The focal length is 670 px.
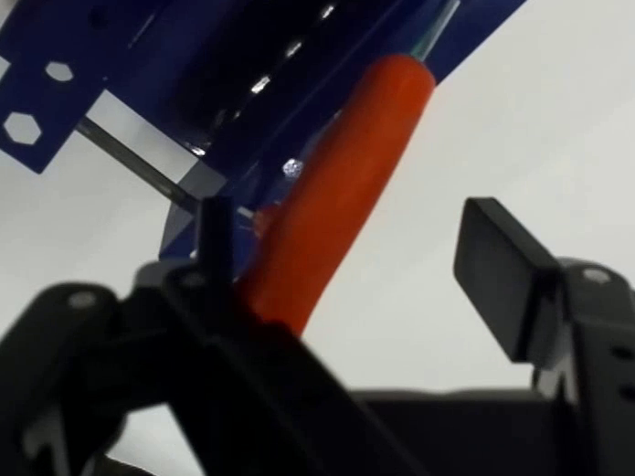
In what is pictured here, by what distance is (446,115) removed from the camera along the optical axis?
269mm

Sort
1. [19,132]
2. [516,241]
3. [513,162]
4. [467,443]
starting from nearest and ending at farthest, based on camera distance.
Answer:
[467,443]
[516,241]
[19,132]
[513,162]

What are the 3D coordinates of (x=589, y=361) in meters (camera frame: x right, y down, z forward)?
(0.038, 0.017, 0.101)

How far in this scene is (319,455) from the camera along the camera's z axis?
2.93 inches

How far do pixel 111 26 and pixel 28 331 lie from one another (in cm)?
13.9

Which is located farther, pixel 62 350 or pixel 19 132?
pixel 19 132

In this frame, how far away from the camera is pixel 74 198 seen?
0.283m

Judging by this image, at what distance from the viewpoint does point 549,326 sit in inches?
5.03

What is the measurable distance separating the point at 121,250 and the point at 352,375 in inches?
5.10

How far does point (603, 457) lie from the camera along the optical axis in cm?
7.9

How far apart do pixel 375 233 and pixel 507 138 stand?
6.6 cm

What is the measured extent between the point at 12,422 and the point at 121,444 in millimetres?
295

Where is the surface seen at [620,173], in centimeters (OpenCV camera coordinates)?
(11.9, -2.6, 28.3)

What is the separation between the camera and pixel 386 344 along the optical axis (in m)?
0.328

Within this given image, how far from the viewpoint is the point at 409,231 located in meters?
0.295

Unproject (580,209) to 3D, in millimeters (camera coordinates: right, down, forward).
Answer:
(107, -12, 291)

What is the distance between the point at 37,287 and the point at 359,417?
26.4 cm

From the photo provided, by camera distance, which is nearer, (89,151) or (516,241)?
(516,241)

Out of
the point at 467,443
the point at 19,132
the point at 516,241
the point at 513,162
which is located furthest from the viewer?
the point at 513,162

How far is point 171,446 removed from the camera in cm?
35.9

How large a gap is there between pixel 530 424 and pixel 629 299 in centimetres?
4.2

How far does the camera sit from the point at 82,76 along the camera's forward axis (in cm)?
21.7

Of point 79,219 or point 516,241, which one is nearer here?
point 516,241
